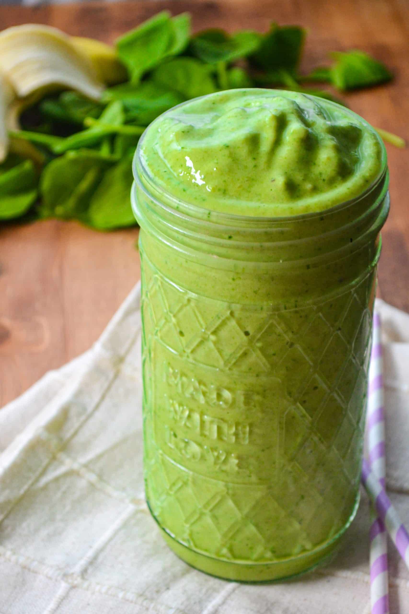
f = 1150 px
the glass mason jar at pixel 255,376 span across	6.9 cm.
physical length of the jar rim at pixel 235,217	6.9 cm.
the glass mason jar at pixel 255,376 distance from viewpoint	35.0 cm.
